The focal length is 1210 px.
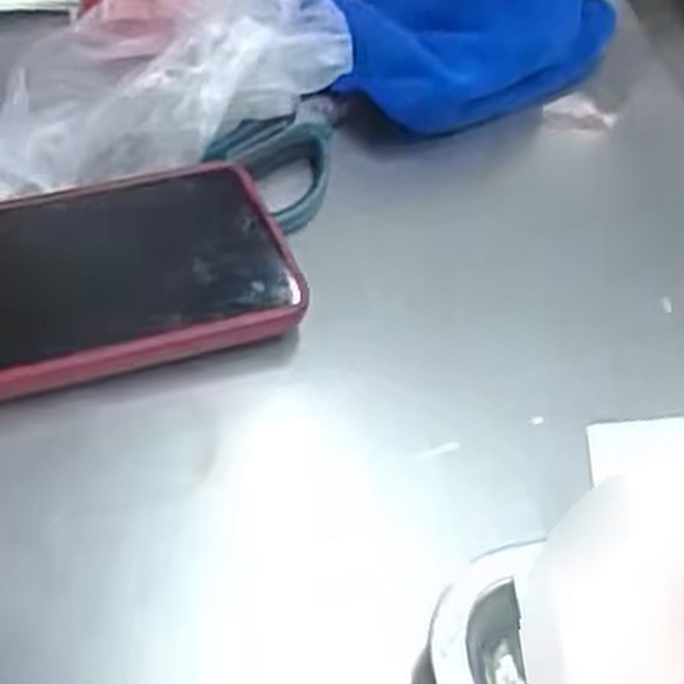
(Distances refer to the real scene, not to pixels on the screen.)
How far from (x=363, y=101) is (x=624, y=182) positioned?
12.3 centimetres

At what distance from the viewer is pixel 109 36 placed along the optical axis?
480 mm

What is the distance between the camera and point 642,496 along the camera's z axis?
1.269 ft

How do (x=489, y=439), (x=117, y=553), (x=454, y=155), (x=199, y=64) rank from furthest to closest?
(x=454, y=155) → (x=199, y=64) → (x=489, y=439) → (x=117, y=553)

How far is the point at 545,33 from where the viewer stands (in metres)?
0.587

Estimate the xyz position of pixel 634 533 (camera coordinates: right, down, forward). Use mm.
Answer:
(91, 60, 381)

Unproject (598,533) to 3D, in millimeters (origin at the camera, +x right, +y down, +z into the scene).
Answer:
(80, 60, 380)

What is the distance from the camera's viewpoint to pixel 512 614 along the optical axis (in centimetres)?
37.2

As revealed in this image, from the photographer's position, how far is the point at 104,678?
34.4 centimetres

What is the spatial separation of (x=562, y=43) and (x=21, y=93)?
26.1cm

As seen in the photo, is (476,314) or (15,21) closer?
(476,314)

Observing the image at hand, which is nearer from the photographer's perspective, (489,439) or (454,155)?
(489,439)

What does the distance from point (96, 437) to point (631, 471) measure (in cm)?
17.4

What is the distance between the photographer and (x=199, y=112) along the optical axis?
0.489 m

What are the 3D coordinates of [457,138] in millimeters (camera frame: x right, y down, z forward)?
(53, -94, 572)

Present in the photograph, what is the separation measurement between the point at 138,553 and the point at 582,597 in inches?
5.41

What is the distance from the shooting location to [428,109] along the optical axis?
1.842ft

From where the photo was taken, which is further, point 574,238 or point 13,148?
point 574,238

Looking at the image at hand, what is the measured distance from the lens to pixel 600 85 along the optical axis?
663 mm

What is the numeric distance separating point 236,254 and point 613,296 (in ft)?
0.543

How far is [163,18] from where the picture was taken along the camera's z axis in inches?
19.01

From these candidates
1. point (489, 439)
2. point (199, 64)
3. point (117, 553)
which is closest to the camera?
point (117, 553)
